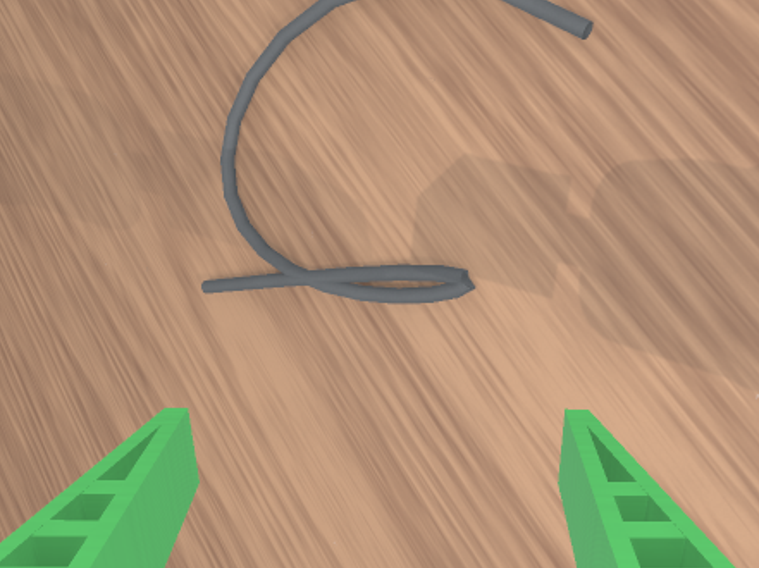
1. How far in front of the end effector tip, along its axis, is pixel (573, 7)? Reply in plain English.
9.4 cm in the pointing direction.
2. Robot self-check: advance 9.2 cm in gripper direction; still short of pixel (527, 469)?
no
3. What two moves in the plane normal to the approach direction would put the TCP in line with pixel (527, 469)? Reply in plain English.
Roughly 3.9 cm right and 5.4 cm down.
